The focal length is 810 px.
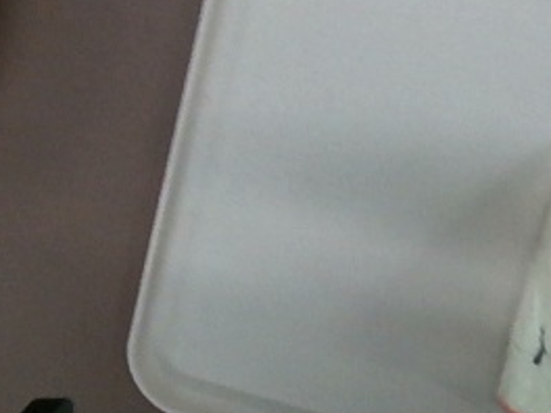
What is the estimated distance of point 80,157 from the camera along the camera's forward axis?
41.0cm

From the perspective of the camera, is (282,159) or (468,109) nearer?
(468,109)

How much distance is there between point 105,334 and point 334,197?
0.465 feet

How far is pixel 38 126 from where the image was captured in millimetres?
410

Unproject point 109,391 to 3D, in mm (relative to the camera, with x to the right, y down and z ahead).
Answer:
(-84, 95, 443)

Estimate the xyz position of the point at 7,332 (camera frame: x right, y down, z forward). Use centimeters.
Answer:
(-13.7, 6.4, 44.5)

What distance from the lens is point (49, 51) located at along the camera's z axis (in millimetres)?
398

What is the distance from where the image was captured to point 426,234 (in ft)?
1.26

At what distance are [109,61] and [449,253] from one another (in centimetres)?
18.6

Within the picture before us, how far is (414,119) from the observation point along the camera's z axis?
37.0cm

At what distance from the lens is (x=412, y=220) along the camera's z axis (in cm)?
38.3

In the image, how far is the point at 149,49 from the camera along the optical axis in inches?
15.28

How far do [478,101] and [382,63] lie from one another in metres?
0.05

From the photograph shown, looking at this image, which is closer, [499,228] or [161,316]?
[499,228]

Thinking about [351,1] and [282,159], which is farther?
[282,159]

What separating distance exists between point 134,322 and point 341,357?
0.341 feet

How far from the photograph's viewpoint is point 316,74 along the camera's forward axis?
0.37 meters

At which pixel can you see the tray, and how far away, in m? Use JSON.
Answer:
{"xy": [334, 182], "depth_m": 0.386}
